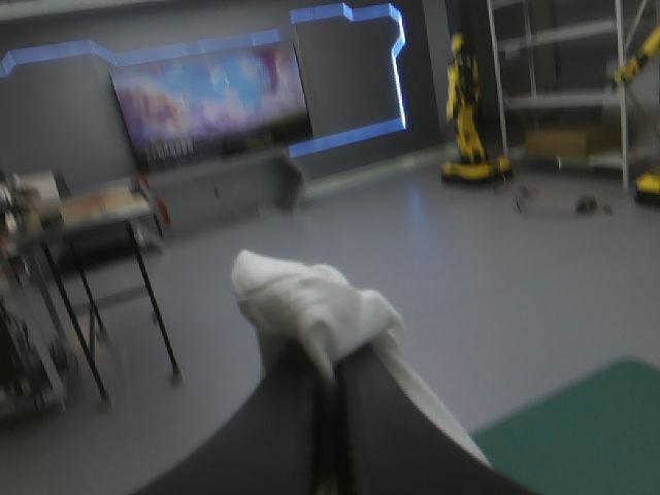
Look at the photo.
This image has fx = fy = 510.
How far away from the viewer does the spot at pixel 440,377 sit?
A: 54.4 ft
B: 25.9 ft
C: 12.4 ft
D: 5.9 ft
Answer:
D: 5.9 ft
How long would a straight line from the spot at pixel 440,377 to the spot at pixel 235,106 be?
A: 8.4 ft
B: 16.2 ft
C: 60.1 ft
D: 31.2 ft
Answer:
A: 8.4 ft
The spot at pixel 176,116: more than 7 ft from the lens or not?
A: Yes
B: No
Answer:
A: Yes
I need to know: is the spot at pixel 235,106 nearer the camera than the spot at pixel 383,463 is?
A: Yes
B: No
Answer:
B: No
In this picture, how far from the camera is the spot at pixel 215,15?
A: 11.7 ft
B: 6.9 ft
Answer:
A: 11.7 ft
